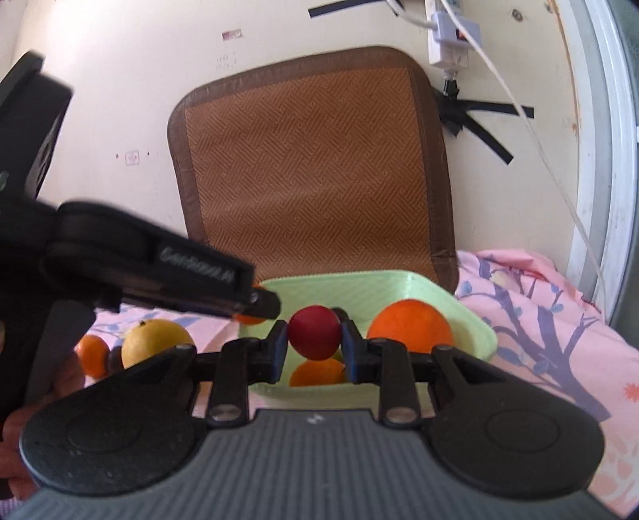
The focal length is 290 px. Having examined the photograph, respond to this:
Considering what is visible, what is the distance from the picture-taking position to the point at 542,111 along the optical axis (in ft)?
1.035

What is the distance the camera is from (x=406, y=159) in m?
0.353

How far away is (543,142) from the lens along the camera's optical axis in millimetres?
330

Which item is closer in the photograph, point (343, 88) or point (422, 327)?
point (422, 327)

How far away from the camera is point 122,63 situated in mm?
372

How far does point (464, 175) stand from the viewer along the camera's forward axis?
36.9 centimetres

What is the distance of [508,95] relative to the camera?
32.0cm

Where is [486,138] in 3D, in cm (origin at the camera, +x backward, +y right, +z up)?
(-34.6, 24.7, 16.7)

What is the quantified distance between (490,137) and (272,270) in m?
0.370

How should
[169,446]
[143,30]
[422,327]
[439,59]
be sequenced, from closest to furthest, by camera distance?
[169,446] → [422,327] → [439,59] → [143,30]

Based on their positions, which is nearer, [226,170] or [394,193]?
[394,193]

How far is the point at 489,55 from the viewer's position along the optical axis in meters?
0.305

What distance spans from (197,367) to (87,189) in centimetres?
57.6

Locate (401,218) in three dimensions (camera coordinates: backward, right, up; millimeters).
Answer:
(-373, 116, 50)

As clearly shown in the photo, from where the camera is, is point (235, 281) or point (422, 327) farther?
point (422, 327)

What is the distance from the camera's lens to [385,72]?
0.325 meters

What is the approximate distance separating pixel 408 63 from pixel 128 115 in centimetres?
45.5

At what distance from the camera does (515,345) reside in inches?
8.85

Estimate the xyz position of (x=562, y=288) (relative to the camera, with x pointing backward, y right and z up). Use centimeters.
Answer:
(-30.6, 35.2, -4.5)

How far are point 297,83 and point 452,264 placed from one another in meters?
0.320

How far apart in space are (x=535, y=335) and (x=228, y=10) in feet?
1.955

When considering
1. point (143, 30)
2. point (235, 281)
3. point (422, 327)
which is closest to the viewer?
point (235, 281)

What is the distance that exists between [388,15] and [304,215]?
323 mm
